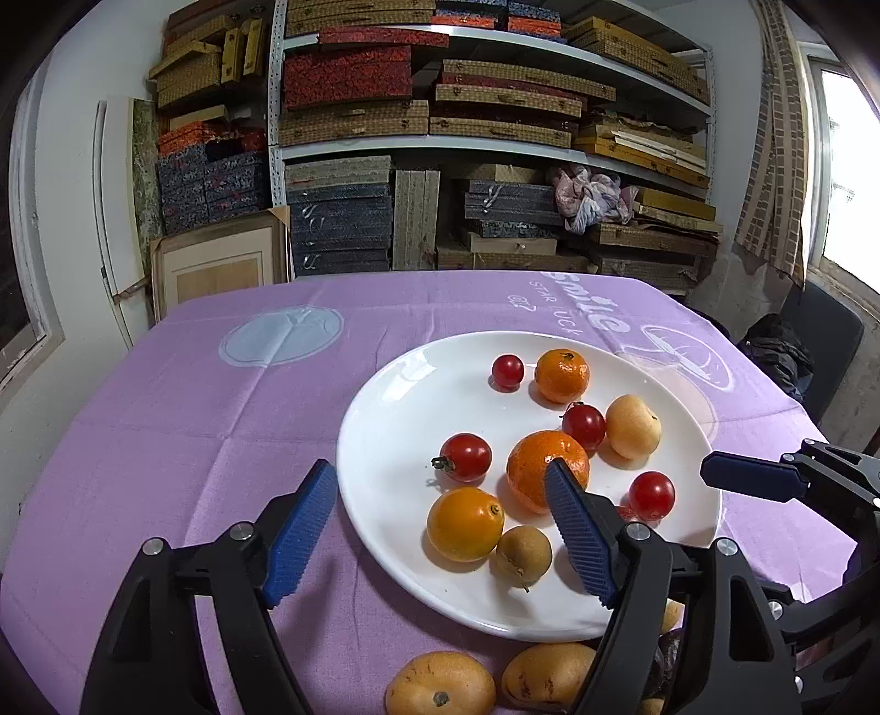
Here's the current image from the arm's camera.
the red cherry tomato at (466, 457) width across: 3.1 centimetres
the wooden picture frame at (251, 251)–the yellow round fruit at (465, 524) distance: 123.9 centimetres
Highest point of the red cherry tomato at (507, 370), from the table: 3.5 centimetres
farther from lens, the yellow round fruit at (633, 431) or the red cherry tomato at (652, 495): the yellow round fruit
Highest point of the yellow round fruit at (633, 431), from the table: 5.1 centimetres
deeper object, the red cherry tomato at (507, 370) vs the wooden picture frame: the wooden picture frame
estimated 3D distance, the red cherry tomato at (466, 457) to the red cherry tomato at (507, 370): 10.6 centimetres
